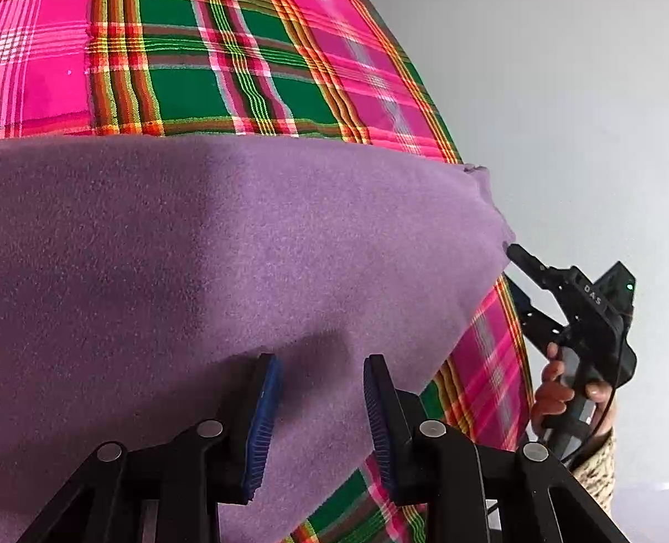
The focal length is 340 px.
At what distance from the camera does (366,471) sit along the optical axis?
143 millimetres

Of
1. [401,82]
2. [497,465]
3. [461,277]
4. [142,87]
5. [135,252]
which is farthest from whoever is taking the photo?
[401,82]

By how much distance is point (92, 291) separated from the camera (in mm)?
86

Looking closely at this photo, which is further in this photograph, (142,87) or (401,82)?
(401,82)

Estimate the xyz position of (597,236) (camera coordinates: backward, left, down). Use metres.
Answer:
(-0.694, -0.685, -0.093)

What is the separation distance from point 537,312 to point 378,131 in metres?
0.253

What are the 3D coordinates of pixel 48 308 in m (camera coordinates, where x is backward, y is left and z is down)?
(-0.075, 0.086, 0.011)

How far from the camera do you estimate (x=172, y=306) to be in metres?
0.103

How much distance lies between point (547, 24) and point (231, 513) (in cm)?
105.1

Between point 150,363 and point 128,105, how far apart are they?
0.354 feet

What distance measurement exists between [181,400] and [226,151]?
0.298 ft

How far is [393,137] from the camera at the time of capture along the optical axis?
24.5 centimetres

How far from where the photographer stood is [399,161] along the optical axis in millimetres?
192

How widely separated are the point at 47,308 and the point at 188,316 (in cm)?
4.8

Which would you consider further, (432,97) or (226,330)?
(432,97)

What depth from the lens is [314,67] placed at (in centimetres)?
20.8

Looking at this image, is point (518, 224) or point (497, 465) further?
point (518, 224)

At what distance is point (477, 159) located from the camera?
855 millimetres

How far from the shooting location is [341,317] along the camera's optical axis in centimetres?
14.8

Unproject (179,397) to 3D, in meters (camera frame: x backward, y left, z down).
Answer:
(-0.098, 0.051, 0.041)

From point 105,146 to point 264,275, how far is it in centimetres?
7.6

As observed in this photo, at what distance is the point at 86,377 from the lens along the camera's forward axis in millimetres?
81

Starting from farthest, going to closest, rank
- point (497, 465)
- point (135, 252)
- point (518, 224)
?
point (518, 224) → point (135, 252) → point (497, 465)
